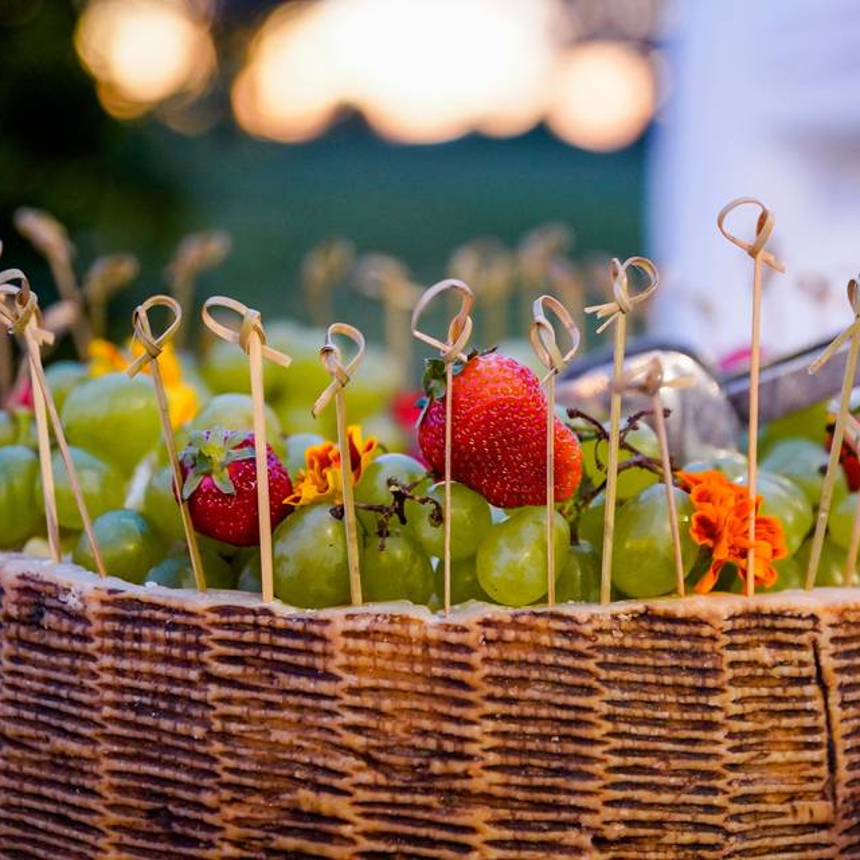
* **width of the green grape near <649, 543> in scene:** 19 millimetres
* **the red strawberry near <499, 433> estimated length:** 42 millimetres
